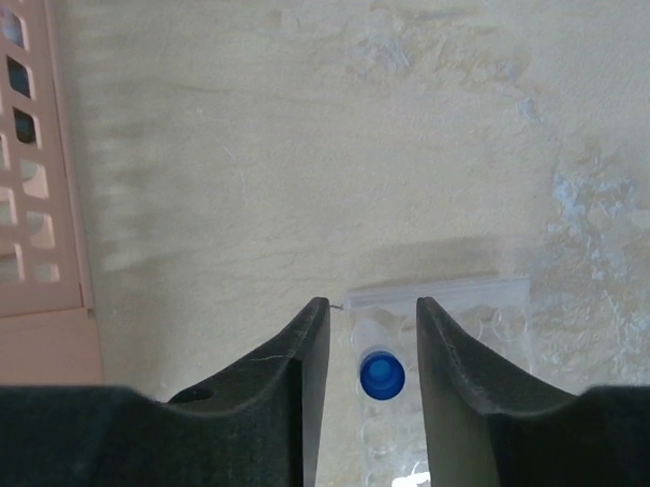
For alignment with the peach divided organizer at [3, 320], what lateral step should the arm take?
It's 12.1 centimeters left.
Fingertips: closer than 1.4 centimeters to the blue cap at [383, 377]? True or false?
False.
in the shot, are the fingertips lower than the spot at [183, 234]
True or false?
True.
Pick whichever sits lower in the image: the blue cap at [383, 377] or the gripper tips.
In the image, the blue cap at [383, 377] appears lower than the gripper tips.
